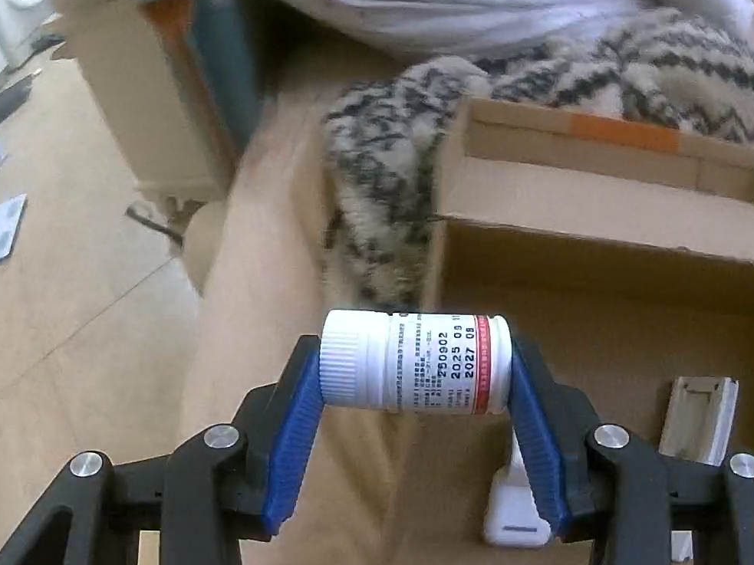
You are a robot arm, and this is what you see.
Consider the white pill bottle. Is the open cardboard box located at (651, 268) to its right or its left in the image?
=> Right.
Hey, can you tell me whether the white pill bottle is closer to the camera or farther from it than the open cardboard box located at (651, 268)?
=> Closer.
